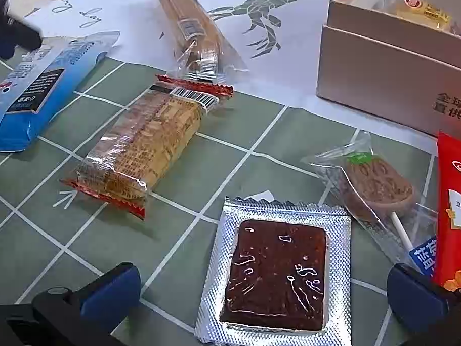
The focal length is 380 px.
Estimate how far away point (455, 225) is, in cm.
15.4
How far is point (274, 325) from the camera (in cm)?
13.9
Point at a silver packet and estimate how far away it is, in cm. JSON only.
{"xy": [332, 339], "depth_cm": 13.5}
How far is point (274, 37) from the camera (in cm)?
30.2
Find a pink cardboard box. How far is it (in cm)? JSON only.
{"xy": [383, 65], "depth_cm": 20.1}
